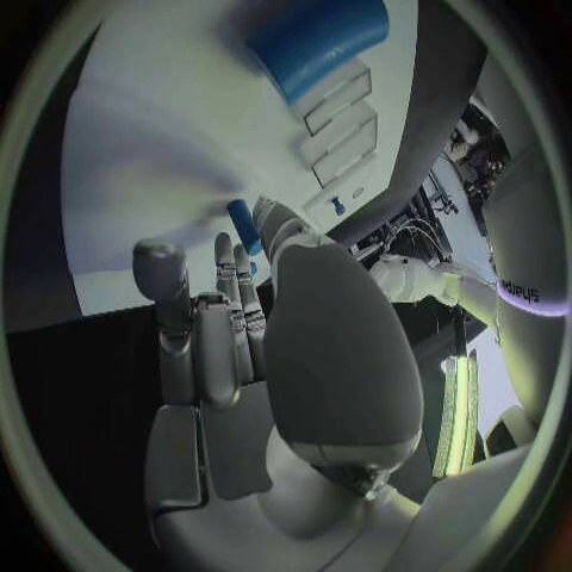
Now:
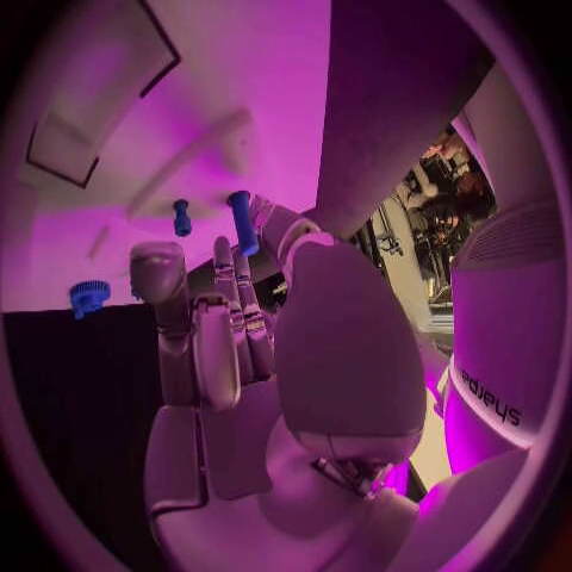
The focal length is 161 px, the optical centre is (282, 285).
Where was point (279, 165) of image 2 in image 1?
[376, 170]
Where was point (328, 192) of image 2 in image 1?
[395, 176]
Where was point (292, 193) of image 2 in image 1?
[378, 183]
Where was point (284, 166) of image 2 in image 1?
[378, 170]
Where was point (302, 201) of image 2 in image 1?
[381, 186]
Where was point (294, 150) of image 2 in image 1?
[384, 162]
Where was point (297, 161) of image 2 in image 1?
[383, 166]
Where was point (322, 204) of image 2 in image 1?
[391, 184]
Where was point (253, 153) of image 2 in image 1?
[368, 168]
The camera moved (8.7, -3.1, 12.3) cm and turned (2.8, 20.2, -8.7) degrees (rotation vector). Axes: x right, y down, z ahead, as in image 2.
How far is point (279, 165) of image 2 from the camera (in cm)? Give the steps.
Match in image 1: (376, 170)
Lens distortion: too large to triangulate
Depth ≈ 12.3 cm
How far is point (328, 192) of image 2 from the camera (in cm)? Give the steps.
Match in image 1: (395, 176)
Lens distortion: too large to triangulate
Depth ≈ 20.8 cm
